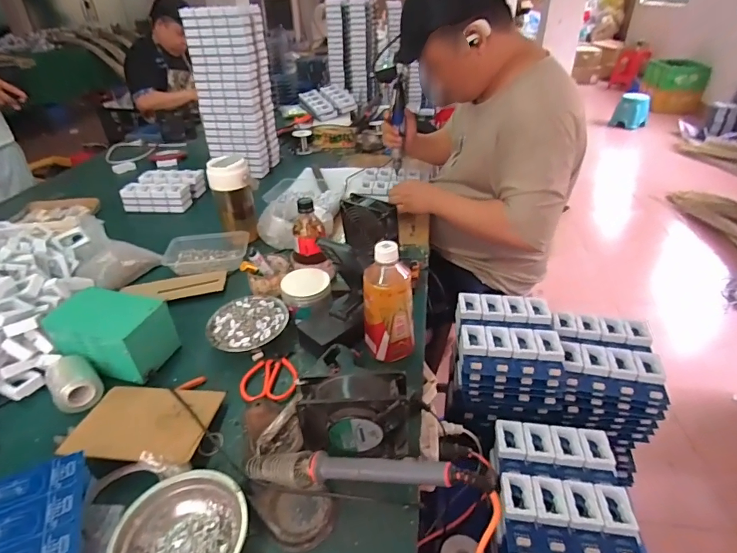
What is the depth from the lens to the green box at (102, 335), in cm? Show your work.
Edge pixels: (41, 319), (178, 348)
Actual size across the view ≈ 21.3 cm
Apparent size = √((178 - 41)² + (348 - 319)²) = 140 px
Focal length ≈ 420 px
Depth = focal length × actual size / apparent size = 420 × 21.3 / 140 = 63.9 cm
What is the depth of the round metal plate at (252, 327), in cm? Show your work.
Edge pixels: (207, 337), (288, 310)
Actual size across the view ≈ 13.9 cm
Apparent size = √((288 - 207)² + (337 - 310)²) = 85 px
Depth = focal length × actual size / apparent size = 420 × 13.9 / 85 = 68.7 cm
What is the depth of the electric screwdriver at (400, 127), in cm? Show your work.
Edge pixels: (399, 75), (397, 173)
Actual size across the view ≈ 26.4 cm
Apparent size = √((399 - 397)² + (173 - 75)²) = 98 px
Depth = focal length × actual size / apparent size = 420 × 26.4 / 98 = 113.1 cm
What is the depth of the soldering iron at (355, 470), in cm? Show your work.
Edge pixels: (246, 470), (494, 471)
Actual size across the view ≈ 22.2 cm
Apparent size = √((494 - 246)² + (471 - 470)²) = 248 px
Depth = focal length × actual size / apparent size = 420 × 22.2 / 248 = 37.6 cm
